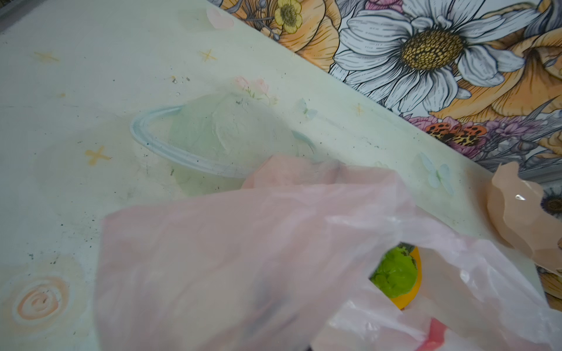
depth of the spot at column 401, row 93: 48.2 centimeters
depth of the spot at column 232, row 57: 35.5 centimeters
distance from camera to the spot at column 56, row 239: 18.9 centimeters
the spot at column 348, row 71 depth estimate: 46.5 centimeters
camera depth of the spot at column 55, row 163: 20.8 centimeters
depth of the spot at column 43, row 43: 24.4 centimeters
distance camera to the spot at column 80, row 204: 20.5 centimeters
